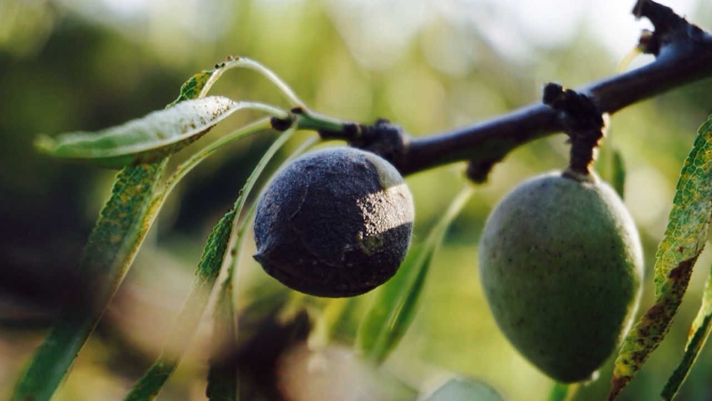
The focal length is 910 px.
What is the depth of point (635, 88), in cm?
18.7
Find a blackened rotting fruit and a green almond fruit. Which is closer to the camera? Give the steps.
Blackened rotting fruit: pixel (334, 223), depth ~ 14.4 cm
Green almond fruit: pixel (562, 272), depth ~ 17.5 cm
Comparison: 14.4 < 17.5
Closer: blackened rotting fruit
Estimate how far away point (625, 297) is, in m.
0.18
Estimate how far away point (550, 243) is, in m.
0.18
